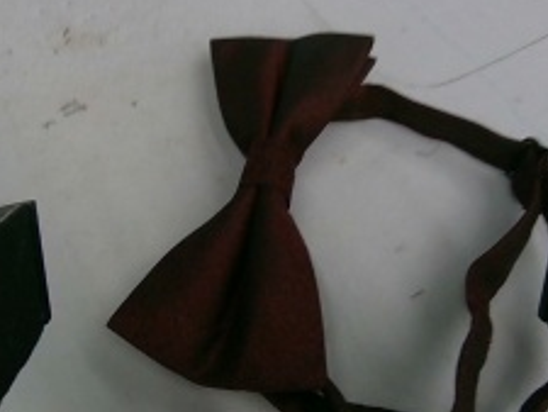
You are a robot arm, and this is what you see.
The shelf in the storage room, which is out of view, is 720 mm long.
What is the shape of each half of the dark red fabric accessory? Each half is roughly triangular, flaring outward from the narrow centre.
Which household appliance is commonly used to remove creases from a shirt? An iron is commonly used to remove creases from a shirt.
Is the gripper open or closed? The gripper appears to be open, with its dark fingers at opposite edges of the view.
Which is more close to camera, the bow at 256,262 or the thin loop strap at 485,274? the bow
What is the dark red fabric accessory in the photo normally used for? It is normally worn around the neck as a decorative part of formal attire.
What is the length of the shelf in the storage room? The shelf in the storage room is 720 mm long.
